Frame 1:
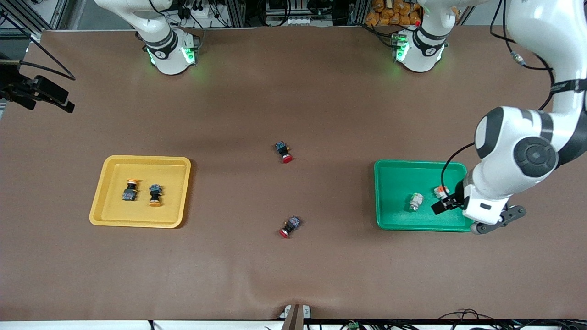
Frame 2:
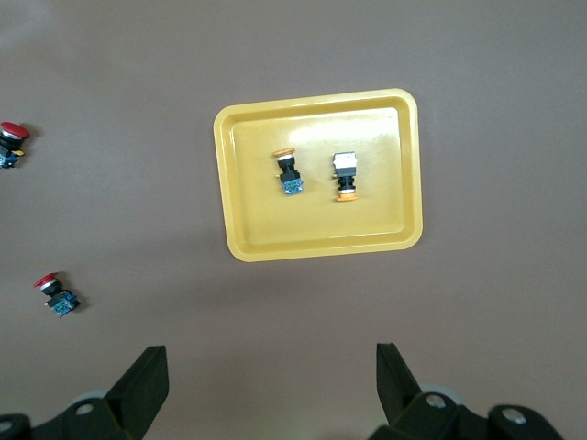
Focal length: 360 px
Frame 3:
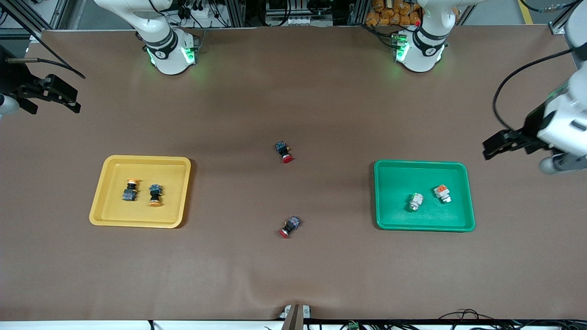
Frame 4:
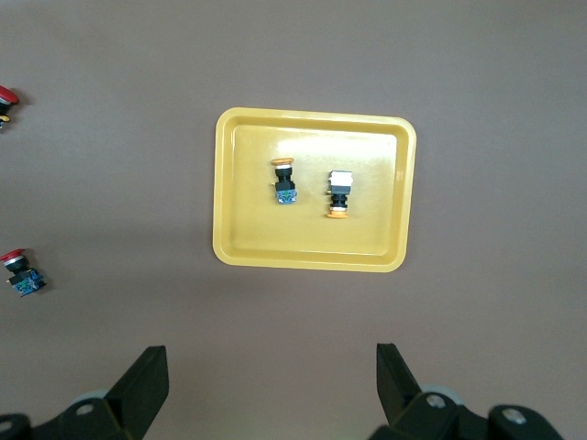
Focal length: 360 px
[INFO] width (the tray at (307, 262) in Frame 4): 33cm.
